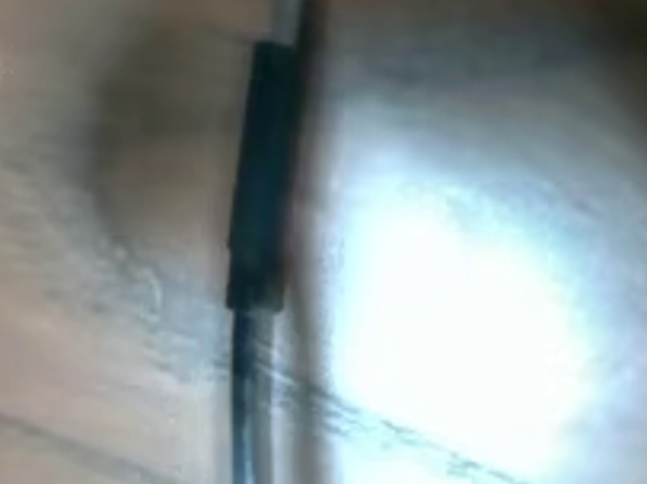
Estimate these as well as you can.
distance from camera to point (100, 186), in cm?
13 cm
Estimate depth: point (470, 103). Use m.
0.11 m
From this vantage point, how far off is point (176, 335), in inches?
5 in
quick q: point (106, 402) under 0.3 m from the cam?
yes
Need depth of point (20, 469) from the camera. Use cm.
15 cm
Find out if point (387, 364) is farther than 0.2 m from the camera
no
